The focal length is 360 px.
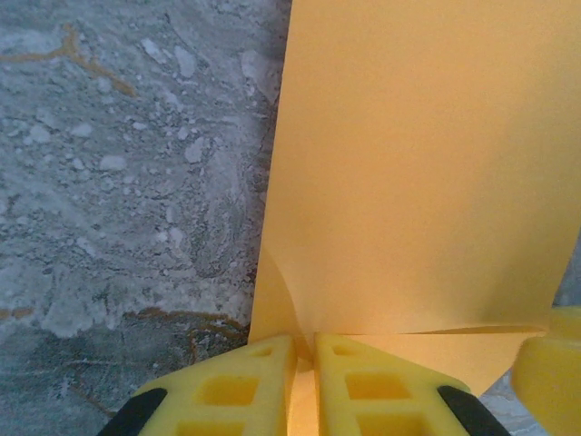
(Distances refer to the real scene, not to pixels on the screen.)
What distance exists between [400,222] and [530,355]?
0.047 meters

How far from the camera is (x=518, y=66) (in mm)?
92

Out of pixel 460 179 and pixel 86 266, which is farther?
pixel 460 179

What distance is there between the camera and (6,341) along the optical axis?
6.9cm

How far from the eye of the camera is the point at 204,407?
0.190ft

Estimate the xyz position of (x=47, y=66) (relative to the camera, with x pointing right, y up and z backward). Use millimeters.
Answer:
(-43, 26, -61)

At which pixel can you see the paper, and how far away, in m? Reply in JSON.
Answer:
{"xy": [418, 183], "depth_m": 0.090}

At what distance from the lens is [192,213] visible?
76mm

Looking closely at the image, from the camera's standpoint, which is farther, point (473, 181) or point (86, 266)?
point (473, 181)

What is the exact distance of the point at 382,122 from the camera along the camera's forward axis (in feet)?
0.272

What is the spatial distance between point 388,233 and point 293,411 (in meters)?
0.053

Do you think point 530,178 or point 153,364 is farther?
point 530,178

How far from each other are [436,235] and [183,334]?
0.069 m

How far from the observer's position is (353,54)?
0.253 feet

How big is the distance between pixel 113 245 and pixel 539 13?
0.117m

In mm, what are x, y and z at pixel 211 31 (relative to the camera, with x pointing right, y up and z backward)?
(-16, 37, -69)

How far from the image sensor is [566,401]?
79 millimetres

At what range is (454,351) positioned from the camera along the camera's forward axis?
0.350 feet
